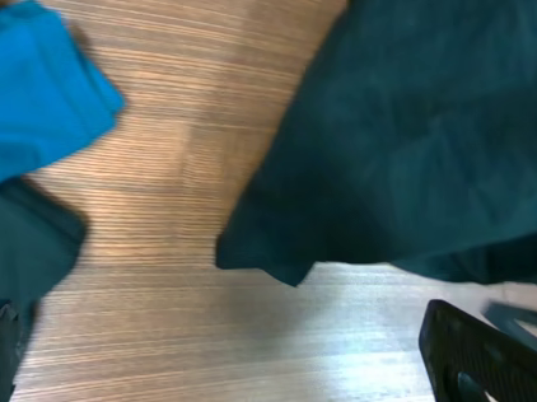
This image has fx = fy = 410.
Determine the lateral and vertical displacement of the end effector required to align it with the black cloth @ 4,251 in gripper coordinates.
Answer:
left by 12.8 centimeters, then down by 7.3 centimeters
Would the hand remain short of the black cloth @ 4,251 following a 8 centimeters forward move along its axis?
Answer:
yep
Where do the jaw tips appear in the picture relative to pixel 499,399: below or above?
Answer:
above
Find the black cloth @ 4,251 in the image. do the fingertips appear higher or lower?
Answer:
lower
